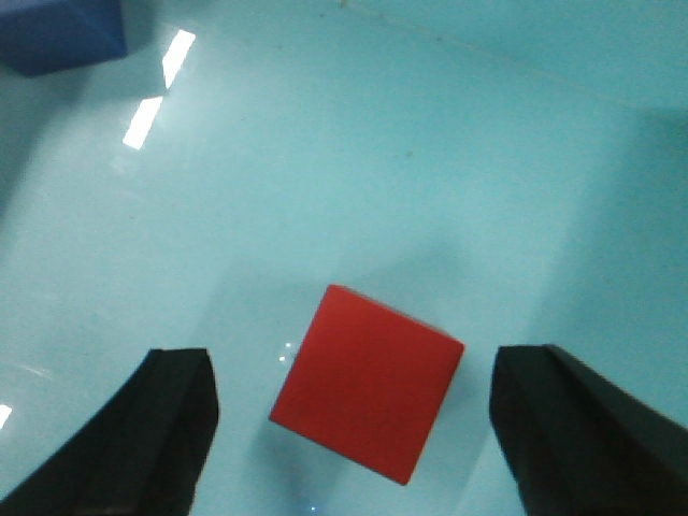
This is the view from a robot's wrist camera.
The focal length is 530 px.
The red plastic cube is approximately thirty-five millimetres in width.
